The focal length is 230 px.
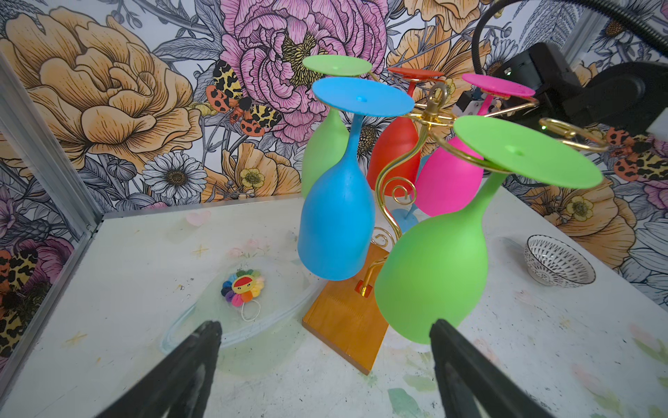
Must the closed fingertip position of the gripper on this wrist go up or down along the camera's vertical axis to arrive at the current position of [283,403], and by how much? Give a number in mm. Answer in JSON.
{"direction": "down", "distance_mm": 199}

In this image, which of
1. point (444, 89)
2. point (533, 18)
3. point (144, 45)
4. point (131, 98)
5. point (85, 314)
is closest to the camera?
point (444, 89)

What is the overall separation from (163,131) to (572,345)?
33.38 inches

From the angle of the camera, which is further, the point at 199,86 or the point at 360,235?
the point at 199,86

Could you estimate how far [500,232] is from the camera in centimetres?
60.4

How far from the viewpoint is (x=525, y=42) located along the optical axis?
59.4cm

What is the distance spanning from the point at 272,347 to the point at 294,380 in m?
0.054

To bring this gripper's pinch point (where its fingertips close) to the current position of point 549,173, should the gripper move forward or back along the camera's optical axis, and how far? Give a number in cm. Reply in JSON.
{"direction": "forward", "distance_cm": 2.0}

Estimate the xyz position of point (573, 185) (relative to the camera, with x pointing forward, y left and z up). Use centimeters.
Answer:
(10.8, -11.4, 0.7)

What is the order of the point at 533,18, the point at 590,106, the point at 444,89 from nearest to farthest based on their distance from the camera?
the point at 444,89 < the point at 590,106 < the point at 533,18

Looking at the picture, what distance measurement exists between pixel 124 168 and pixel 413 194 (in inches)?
23.10

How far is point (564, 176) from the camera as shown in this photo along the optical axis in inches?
4.50

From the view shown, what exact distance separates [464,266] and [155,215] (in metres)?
0.605

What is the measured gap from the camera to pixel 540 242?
52.3 cm

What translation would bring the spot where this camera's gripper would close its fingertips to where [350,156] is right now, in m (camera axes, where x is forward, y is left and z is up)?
(0.106, -0.022, 0.087)

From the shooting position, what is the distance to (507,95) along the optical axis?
0.251m

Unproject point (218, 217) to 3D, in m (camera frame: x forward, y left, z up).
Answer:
(0.549, 0.249, -0.035)

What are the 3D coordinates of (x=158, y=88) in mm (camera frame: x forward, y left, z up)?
(439, 311, 196)

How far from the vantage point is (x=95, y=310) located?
37.4 centimetres

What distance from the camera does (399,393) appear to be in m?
0.332

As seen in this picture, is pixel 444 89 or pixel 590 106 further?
pixel 590 106

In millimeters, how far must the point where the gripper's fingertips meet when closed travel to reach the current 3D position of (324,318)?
310

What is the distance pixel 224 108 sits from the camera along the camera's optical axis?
489mm

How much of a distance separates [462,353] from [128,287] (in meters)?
0.514

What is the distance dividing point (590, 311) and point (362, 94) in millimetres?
636

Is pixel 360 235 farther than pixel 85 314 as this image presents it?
No

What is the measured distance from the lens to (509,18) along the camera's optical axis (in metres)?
0.548
